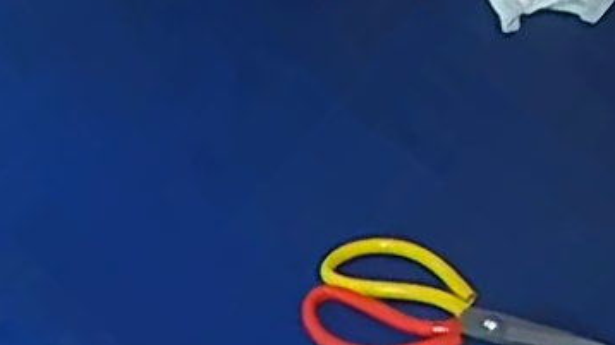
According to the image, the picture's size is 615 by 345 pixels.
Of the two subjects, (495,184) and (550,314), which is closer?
(495,184)

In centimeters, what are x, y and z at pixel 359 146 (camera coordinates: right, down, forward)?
(6.5, -3.2, 122.9)

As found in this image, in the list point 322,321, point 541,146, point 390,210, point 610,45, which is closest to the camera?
point 322,321

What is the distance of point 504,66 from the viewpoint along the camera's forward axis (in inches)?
39.82

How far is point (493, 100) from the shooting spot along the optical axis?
106.9cm

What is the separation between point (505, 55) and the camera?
39.29 inches

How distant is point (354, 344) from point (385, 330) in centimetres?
2.3

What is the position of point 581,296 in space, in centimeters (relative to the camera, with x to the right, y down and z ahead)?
(36.1, 16.3, 129.1)

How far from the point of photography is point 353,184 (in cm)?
128.4

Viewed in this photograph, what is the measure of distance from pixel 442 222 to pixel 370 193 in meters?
0.10

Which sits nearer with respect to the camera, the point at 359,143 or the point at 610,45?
the point at 610,45

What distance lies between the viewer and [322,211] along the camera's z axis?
1.35 meters

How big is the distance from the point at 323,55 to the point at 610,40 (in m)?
0.32

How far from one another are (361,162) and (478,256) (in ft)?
0.67

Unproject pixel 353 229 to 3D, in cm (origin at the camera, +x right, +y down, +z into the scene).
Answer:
(6.2, 7.7, 135.2)

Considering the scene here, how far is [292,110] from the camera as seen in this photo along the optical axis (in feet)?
4.03

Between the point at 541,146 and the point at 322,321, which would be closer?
the point at 322,321

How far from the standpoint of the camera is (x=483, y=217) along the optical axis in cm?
125.9

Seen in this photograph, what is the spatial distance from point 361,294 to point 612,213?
1.979 ft

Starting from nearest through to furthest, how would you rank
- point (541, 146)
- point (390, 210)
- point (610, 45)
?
point (610, 45) < point (541, 146) < point (390, 210)

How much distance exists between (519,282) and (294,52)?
0.43m

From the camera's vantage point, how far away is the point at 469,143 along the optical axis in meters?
1.15

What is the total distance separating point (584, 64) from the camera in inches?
39.24
